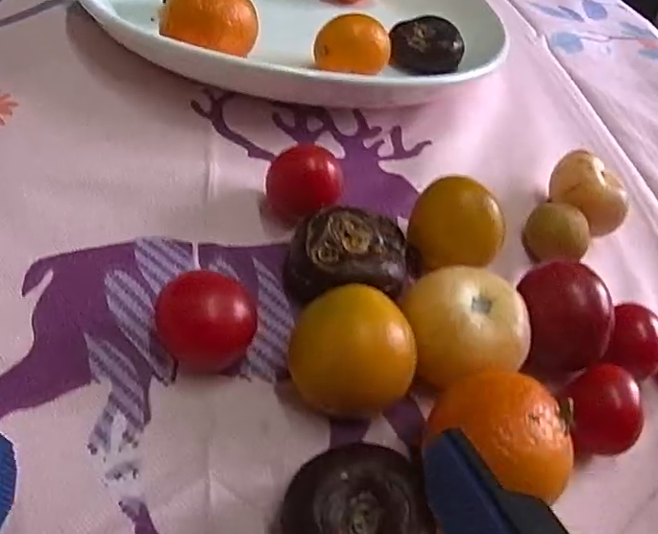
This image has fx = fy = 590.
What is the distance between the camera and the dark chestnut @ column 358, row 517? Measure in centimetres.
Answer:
It's 13.6 cm away.
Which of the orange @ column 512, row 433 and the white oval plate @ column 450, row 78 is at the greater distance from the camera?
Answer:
I think the white oval plate.
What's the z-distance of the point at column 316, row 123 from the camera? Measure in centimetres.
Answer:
27.0 cm from the camera.
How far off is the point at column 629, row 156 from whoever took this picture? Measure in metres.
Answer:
Around 0.328 m.
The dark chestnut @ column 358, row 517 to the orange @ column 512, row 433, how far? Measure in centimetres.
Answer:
It's about 4.3 cm.
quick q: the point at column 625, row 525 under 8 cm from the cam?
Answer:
Nope.
